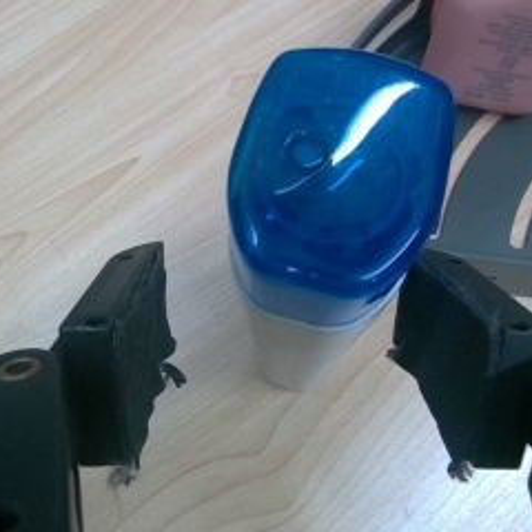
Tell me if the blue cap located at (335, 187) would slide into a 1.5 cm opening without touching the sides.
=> Nope.
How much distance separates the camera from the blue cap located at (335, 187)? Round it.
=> That's 0.07 m.
